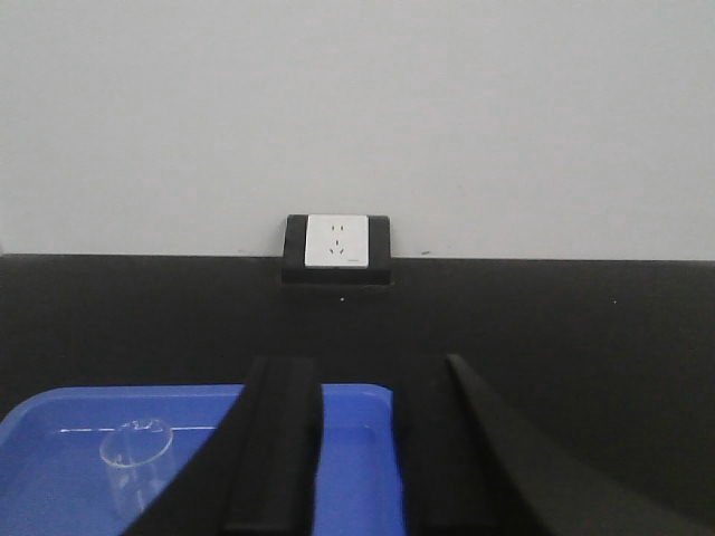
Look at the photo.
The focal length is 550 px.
Work out how far point (659, 396) is from the camera's viewpoint. about 54.9 cm
So how far is point (234, 216) from point (659, 396)? about 57.9 cm
What's the depth of point (65, 427) in this frame? about 49.2 cm
What's the depth to point (234, 216)? about 81.7 cm
Now determine: point (278, 423) or point (597, 449), which is farther from the camera? point (597, 449)
what is distance of point (485, 456) to the camera about 8.3 cm
